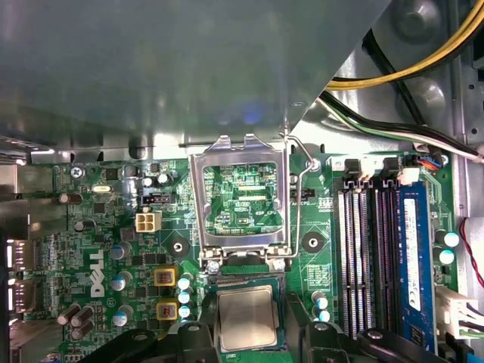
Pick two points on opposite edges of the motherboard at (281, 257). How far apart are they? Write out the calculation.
Actual size ≈ 22.8 cm
Edges: (32, 259), (445, 256)
Size in the image = √((445 − 32)² + (259 − 256)²) = 413 px
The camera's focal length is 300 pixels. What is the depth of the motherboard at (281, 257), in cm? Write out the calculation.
Depth = focal length × actual size ÷ size in the image = 300 × 22.8 ÷ 413 = 16.6 cm
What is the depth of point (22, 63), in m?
0.07
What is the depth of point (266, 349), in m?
0.16
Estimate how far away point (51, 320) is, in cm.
16.2
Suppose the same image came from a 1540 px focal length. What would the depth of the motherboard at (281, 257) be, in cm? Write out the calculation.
Depth = focal length × actual size ÷ size in the image = 1540 × 22.8 ÷ 413 = 85.0 cm
